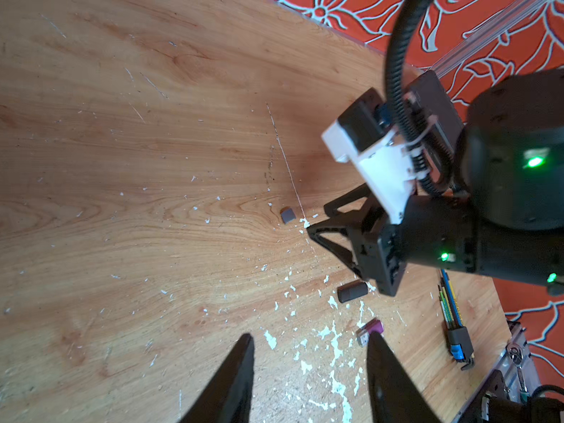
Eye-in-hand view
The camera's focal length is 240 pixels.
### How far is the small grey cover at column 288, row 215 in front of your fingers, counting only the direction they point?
Approximately 0.219 metres

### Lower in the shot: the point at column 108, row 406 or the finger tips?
The point at column 108, row 406

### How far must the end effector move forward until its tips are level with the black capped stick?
Approximately 0.194 metres

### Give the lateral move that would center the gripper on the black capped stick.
0.060 metres right

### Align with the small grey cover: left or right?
Left

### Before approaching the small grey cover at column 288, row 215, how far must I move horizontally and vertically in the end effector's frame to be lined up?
0.029 metres left, 0.065 metres down

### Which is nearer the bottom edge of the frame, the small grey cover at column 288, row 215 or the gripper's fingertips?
The gripper's fingertips

